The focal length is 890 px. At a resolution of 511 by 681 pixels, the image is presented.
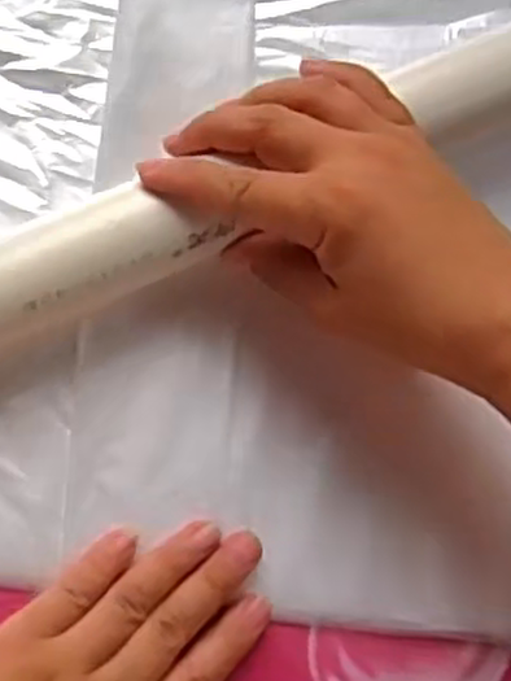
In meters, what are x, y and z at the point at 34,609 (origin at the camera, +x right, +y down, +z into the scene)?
(-0.081, 0.098, 0.324)

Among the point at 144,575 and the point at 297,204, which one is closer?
the point at 297,204

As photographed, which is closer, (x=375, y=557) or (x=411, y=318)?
(x=411, y=318)

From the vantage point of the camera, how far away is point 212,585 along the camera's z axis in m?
0.34

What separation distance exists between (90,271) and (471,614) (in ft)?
0.65

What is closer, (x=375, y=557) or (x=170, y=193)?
(x=170, y=193)

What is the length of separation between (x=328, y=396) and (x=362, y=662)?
101 millimetres

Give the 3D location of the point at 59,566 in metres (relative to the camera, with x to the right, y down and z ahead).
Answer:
(-0.074, 0.084, 0.334)

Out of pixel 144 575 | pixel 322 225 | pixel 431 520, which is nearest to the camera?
pixel 322 225

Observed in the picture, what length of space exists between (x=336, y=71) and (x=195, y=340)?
0.379 ft

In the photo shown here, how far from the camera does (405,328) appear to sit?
298 millimetres

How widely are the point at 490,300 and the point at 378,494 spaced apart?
0.354 ft

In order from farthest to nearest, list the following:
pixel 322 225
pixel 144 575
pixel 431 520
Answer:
pixel 431 520
pixel 144 575
pixel 322 225

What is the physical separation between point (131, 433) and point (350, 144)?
0.450 ft

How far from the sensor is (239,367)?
1.180ft

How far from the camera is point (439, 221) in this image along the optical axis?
29.4 centimetres

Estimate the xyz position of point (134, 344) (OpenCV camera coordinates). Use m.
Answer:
(-0.048, 0.001, 0.351)

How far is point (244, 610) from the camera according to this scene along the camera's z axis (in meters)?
0.34

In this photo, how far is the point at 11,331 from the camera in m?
0.31

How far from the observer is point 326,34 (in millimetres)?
381

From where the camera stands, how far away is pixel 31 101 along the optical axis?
1.151ft

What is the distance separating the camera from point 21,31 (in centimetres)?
35.1

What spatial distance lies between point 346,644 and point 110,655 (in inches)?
3.67
